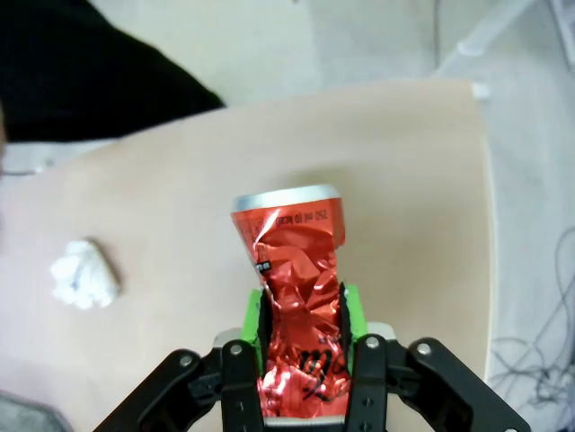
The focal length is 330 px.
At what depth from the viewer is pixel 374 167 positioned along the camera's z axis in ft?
0.662

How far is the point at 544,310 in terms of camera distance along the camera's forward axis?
1010 millimetres

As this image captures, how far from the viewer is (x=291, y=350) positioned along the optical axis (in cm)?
13.9

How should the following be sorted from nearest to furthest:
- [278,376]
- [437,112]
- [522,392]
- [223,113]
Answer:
[278,376], [437,112], [223,113], [522,392]

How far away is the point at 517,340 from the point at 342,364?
4.451ft

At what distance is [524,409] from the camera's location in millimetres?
1056

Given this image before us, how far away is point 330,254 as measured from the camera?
0.461 feet

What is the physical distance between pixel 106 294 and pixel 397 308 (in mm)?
215

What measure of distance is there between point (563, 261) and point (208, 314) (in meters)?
1.386

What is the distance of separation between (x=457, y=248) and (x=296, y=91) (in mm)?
992

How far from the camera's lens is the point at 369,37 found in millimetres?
1002

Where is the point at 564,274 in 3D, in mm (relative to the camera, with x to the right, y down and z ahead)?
(1131, 197, 976)

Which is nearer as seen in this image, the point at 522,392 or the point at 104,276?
the point at 104,276

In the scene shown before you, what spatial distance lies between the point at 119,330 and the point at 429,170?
10.82 inches

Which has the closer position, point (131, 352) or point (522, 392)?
point (131, 352)

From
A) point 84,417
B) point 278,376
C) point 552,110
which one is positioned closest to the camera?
point 278,376

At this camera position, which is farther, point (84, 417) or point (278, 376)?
point (84, 417)

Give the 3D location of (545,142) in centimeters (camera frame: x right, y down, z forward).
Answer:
(98.2, -31.5, 93.5)

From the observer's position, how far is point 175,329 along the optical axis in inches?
9.50

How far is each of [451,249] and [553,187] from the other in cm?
119.4

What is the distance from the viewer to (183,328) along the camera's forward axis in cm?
24.0

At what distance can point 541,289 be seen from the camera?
1007 millimetres

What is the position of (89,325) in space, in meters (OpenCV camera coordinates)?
(-0.182, 0.091, 0.257)
